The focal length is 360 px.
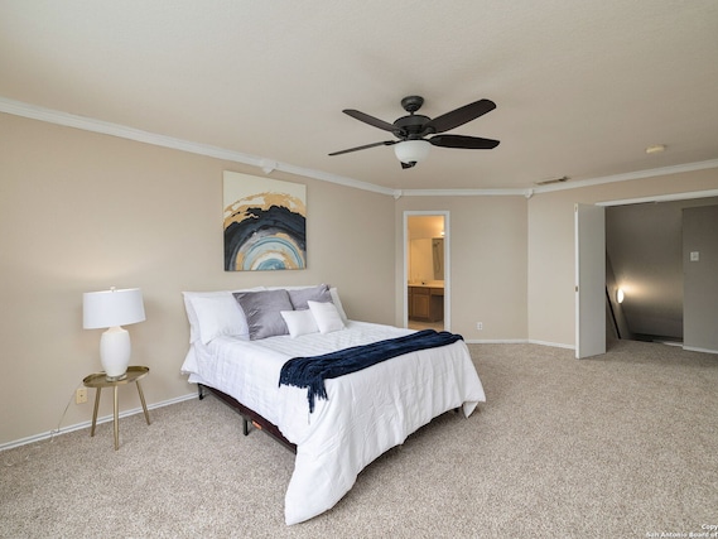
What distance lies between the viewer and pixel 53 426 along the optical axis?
103 inches

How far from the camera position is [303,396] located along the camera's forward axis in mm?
2024

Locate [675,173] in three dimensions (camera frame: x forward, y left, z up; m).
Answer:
(4.43, -3.83, 1.16)

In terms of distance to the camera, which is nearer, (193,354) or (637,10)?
(637,10)

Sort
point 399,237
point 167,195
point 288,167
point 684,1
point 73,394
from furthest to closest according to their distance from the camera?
point 399,237 → point 288,167 → point 167,195 → point 73,394 → point 684,1

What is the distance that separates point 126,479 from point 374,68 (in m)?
2.84

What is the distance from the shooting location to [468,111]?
2055 mm

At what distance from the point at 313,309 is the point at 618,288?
6138mm

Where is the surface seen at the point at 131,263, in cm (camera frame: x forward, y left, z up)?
(301, 194, 5)

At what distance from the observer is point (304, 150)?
142 inches

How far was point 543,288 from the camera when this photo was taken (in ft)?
17.8

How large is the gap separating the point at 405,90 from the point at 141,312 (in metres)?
2.46

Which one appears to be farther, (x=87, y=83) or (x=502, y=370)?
(x=502, y=370)

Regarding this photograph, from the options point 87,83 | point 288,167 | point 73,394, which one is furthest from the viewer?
point 288,167

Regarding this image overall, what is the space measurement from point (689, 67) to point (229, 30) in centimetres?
265

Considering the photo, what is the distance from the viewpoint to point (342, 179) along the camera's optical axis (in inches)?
185

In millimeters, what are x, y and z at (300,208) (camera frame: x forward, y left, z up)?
(4234, 695, 719)

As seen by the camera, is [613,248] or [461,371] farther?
[613,248]

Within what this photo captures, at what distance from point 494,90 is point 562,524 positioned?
252 cm

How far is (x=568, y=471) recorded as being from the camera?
2171 millimetres

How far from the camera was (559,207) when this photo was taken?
5275mm

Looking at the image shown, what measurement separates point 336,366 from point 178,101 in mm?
2148

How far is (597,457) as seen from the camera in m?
2.32
